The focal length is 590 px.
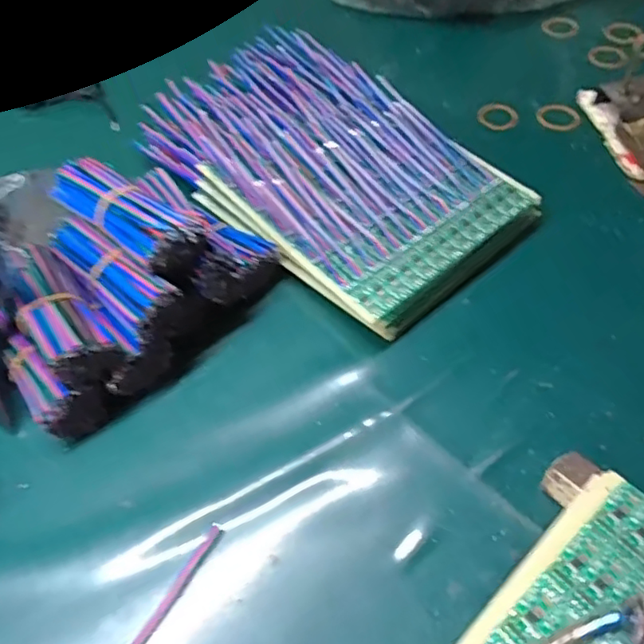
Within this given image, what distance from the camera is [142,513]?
334 millimetres

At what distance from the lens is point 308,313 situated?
0.42 m

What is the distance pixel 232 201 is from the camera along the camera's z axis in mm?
445

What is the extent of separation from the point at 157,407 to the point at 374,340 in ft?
0.48

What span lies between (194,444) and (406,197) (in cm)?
22.6

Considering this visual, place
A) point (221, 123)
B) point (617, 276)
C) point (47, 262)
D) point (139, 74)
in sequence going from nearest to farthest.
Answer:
1. point (47, 262)
2. point (617, 276)
3. point (221, 123)
4. point (139, 74)

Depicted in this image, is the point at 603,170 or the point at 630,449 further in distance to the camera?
the point at 603,170

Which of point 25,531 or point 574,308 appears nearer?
point 25,531

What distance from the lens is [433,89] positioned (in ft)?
2.44

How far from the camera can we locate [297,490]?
33.8cm

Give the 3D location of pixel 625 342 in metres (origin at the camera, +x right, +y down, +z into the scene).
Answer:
(0.197, 0.013, 0.386)

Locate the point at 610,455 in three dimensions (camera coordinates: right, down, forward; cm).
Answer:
(16.2, 7.5, 33.5)

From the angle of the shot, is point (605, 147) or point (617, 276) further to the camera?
point (605, 147)

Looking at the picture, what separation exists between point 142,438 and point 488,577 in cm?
21.0

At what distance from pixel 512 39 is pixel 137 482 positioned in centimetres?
64.9

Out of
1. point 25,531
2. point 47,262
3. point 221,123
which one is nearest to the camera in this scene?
point 25,531

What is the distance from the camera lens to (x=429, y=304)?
1.315ft

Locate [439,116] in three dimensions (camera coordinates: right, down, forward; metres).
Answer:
(0.147, -0.256, 0.742)

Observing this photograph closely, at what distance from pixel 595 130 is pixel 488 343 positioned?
9.68 inches

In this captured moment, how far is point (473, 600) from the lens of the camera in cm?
29.5

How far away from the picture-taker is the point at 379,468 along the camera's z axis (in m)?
0.34

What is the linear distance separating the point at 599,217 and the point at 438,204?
126mm

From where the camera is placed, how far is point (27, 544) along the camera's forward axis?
32.5 cm
